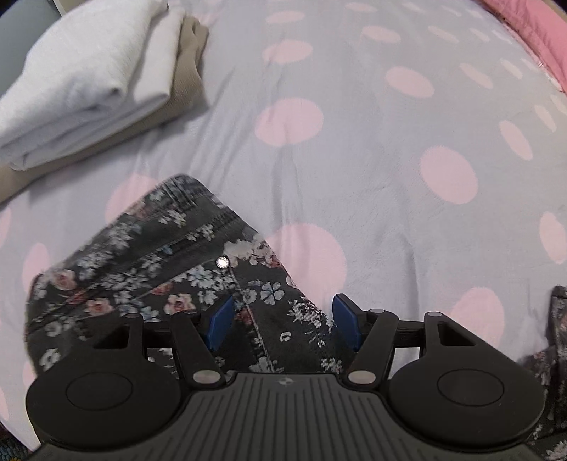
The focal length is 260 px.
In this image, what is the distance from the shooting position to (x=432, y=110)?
0.22 m

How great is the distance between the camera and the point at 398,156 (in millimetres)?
202

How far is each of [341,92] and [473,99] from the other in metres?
0.18

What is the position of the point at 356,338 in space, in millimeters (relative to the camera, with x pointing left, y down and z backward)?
(-28, 40, -97)

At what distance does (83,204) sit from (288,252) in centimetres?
20.6

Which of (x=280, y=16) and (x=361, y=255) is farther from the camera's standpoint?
(x=280, y=16)

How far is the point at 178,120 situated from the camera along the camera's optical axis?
22.5cm

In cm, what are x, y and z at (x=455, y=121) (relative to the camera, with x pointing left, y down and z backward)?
(-17.9, -12.4, -21.9)

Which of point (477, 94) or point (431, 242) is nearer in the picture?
point (431, 242)

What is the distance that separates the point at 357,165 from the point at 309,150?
0.04 m

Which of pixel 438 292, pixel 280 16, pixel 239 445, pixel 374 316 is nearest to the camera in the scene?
pixel 239 445

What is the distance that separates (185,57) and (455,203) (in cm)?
28.1

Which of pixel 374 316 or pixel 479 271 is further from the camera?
pixel 479 271

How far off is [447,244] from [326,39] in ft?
0.94

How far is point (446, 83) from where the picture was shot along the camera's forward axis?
9.49 inches

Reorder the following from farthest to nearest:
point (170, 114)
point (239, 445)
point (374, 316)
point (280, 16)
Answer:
point (280, 16) → point (170, 114) → point (374, 316) → point (239, 445)

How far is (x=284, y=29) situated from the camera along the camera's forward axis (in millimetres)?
282

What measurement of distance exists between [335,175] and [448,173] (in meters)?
0.10

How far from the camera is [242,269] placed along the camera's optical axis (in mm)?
157

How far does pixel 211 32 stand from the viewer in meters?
0.29

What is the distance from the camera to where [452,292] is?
6.48 inches

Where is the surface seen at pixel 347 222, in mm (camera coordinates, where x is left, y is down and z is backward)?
(-43, -11, -184)

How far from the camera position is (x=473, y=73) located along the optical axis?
0.26m
